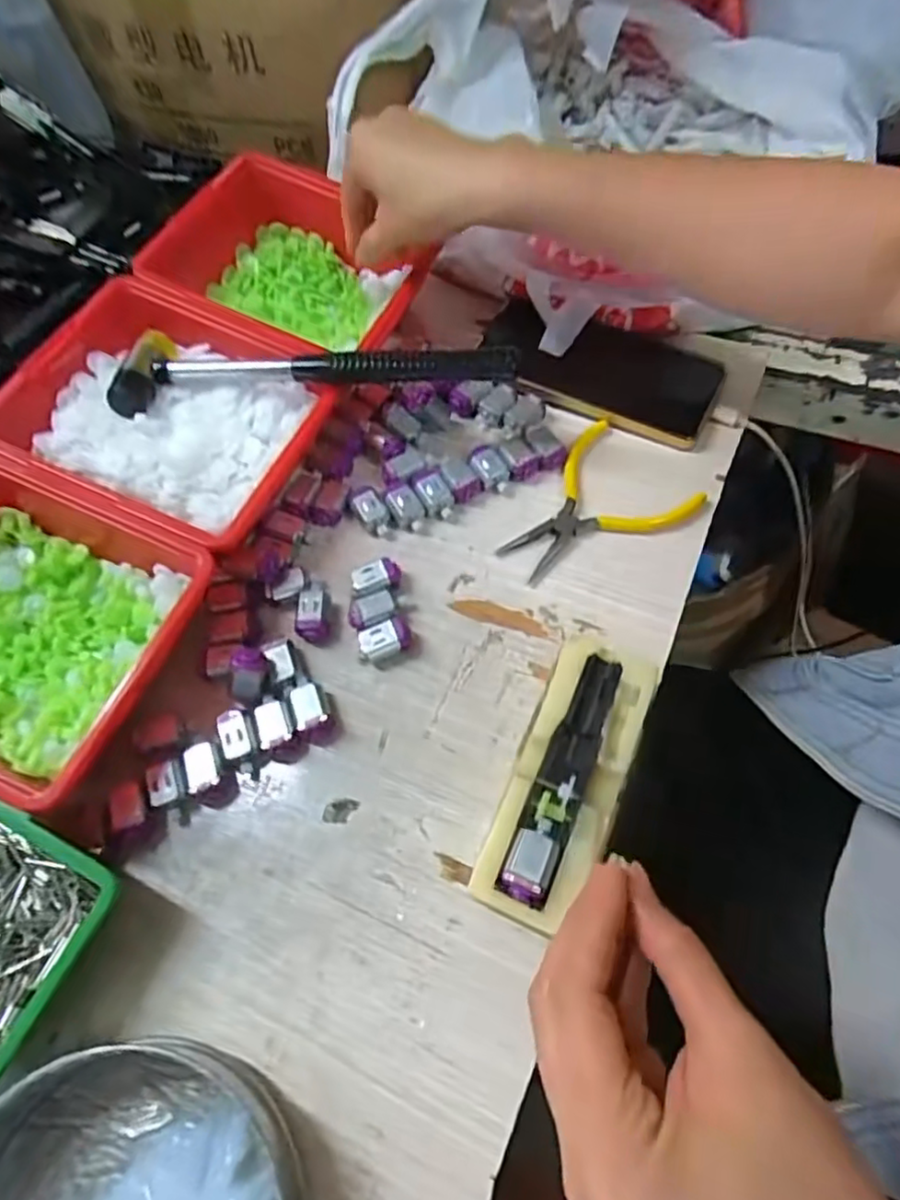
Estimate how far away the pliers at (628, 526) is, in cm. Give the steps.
Edge pixels: (602, 419), (502, 557)
Real size parallel to the image plane ~ 10.4 cm
Size in the image = sqrt((602 - 502)**2 + (557 - 419)**2) = 170 px
Focal length ~ 640 px
Depth = focal length * real size / size in the image = 640 * 10.4 / 170 = 39.2 cm
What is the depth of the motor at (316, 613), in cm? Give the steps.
Edge pixels: (317, 581), (312, 645)
Real size parallel to the image plane ~ 3.7 cm
Size in the image = sqrt((317 - 312)**2 + (645 - 581)**2) = 64 px
Depth = focal length * real size / size in the image = 640 * 3.7 / 64 = 37.0 cm
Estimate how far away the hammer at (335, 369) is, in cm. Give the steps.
Edge pixels: (107, 389), (514, 352)
Real size parallel to the image plane ~ 24.5 cm
Size in the image = sqrt((514 - 107)**2 + (389 - 352)**2) = 409 px
Depth = focal length * real size / size in the image = 640 * 24.5 / 409 = 38.3 cm
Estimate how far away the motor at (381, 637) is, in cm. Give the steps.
Edge pixels: (359, 652), (411, 630)
Real size parallel to the image plane ~ 3.1 cm
Size in the image = sqrt((411 - 359)**2 + (652 - 630)**2) = 56 px
Depth = focal length * real size / size in the image = 640 * 3.1 / 56 = 35.4 cm
